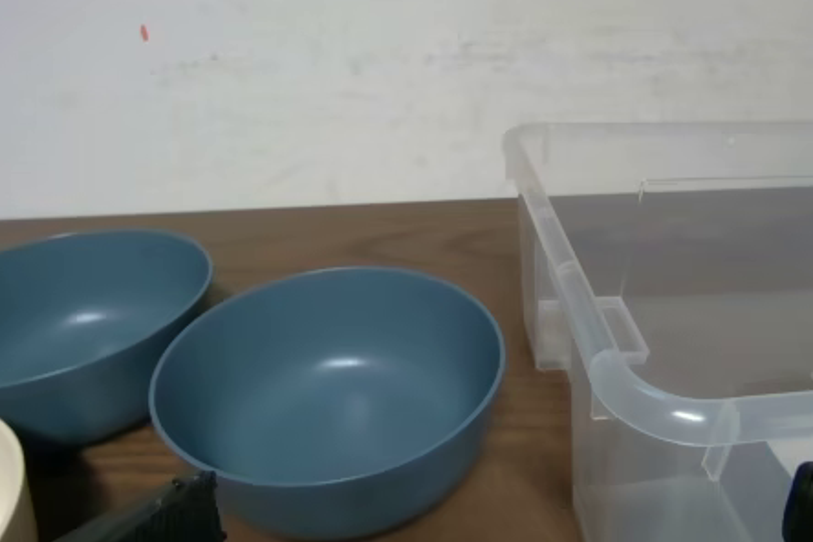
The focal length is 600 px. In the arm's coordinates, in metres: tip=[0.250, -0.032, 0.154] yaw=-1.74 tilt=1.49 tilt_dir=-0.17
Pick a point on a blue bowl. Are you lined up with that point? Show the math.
Blue bowl: at (323, 390)
Spot straight below the gripper: below the picture
Gap right in the picture ≈ -0.092 m
Gap up in the picture ≈ 0.201 m
Picture right, in the arm's axes = (cos(yaw), sin(yaw)) = (cos(-1.74), sin(-1.74)) = (-0.168, -0.986)
Picture up, in the arm's axes = (-sin(yaw), cos(yaw)) = (0.986, -0.168)
Move = gap right × picture right + gap up × picture up = -0.092 × (-0.168, -0.986) + 0.201 × (0.986, -0.168) = (0.214, 0.057) m
New position = tip + move = (0.250, -0.032) + (0.214, 0.057) = (0.464, 0.025) m
Distance to move = √(0.214² + 0.057²) = 0.221 m
Lined up (within 0.02 m)? 0.221 ≥ 0.02, so no
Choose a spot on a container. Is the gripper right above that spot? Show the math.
Container: at (799, 288)
Spot straight below the gripper: below the picture
Gap right in the picture ≈ 0.235 m
Gap up in the picture ≈ 0.320 m
Picture right, in the arm's axes = (cos(yaw), sin(yaw)) = (cos(-1.74), sin(-1.74)) = (-0.168, -0.986)
Picture up, in the arm's axes = (-sin(yaw), cos(yaw)) = (0.986, -0.168)
Move = gap right × picture right + gap up × picture up = 0.235 × (-0.168, -0.986) + 0.320 × (0.986, -0.168) = (0.276, -0.285) m
New position = tip + move = (0.250, -0.032) + (0.276, -0.285) = (0.526, -0.317) m
Distance to move = √(0.276² + (-0.285)²) = 0.397 m
Lined up (within 0.02 m)? 0.397 ≥ 0.02, so no
